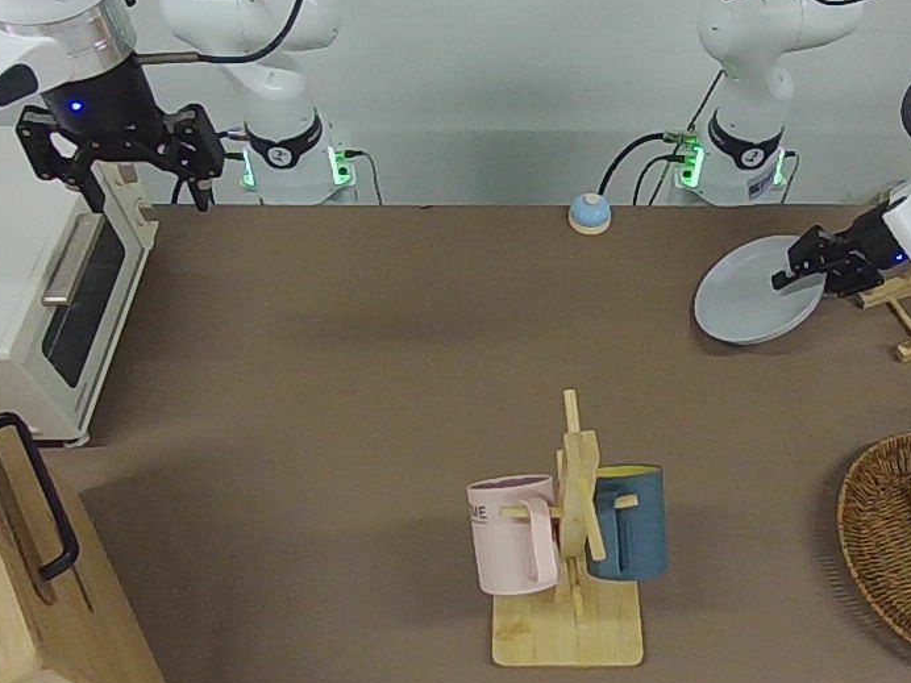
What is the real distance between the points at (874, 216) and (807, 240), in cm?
8.0
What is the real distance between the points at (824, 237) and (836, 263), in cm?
4.0
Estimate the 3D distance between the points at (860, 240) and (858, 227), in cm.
1.7
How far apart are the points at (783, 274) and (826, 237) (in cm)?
8.0
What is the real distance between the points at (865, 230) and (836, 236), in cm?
3.7
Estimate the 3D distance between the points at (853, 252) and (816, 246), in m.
0.051
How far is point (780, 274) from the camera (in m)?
1.052
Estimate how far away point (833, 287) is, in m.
1.054
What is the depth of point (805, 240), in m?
1.000
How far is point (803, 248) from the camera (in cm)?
100.0
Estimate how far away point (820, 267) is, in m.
1.011
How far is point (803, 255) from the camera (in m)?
0.998
